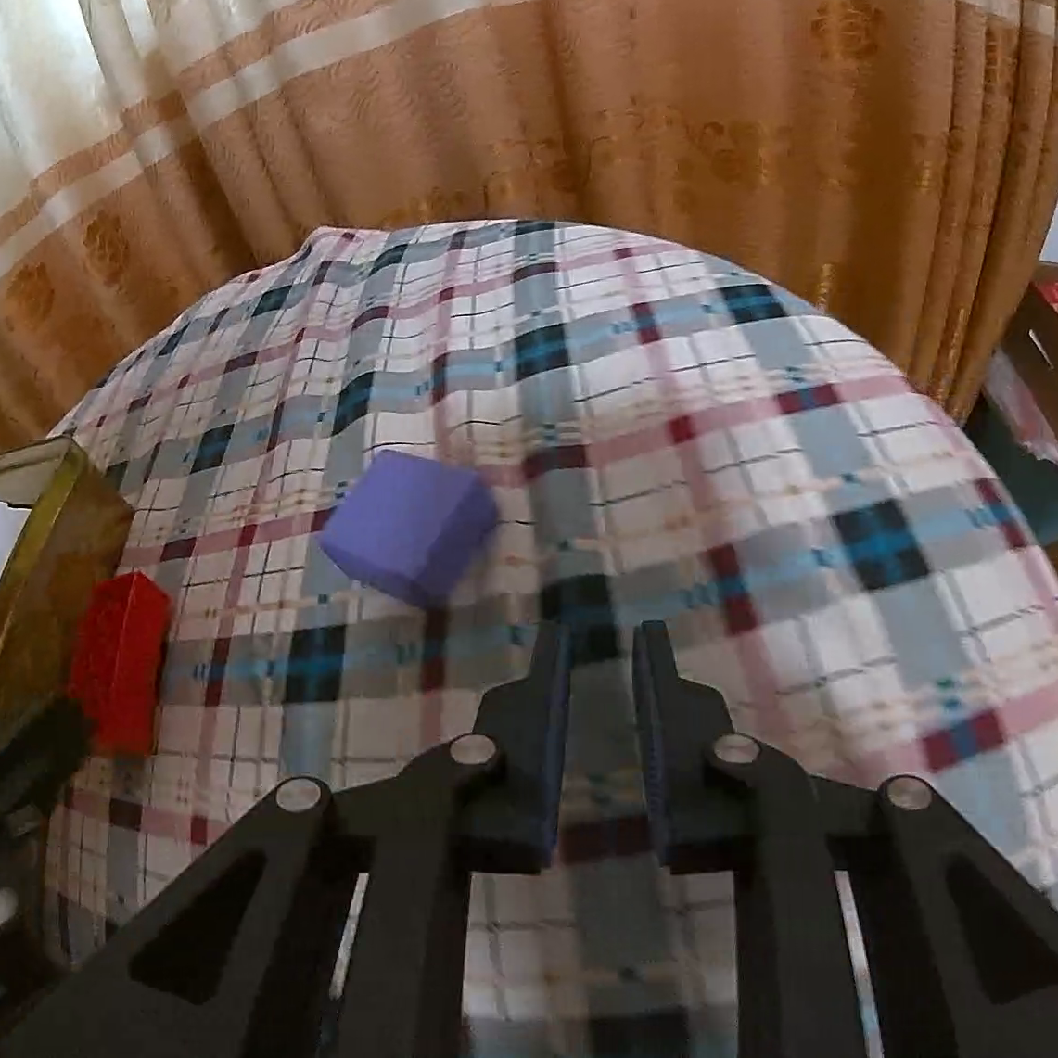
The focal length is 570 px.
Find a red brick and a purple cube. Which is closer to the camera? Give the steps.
Red brick: pixel (119, 664), depth: about 12.8 cm
Purple cube: pixel (409, 526), depth: about 15.0 cm
Comparison: 12.8 < 15.0
Answer: red brick
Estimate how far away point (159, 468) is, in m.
0.213
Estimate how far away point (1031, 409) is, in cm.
61.6
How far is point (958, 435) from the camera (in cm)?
14.9
